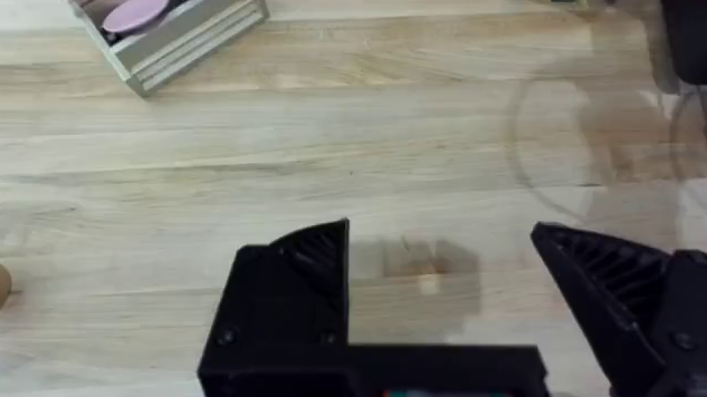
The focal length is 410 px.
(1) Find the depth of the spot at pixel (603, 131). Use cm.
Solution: 49.0 centimetres from the camera.
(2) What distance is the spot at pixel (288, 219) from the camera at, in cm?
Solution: It's 46.0 centimetres away.
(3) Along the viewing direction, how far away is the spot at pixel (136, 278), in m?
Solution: Depth: 0.443 metres.
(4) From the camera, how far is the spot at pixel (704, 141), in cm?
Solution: About 49.0 centimetres from the camera.
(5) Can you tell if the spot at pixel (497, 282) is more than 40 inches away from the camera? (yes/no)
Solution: No
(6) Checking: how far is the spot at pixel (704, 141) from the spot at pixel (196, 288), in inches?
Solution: roughly 24.2 inches
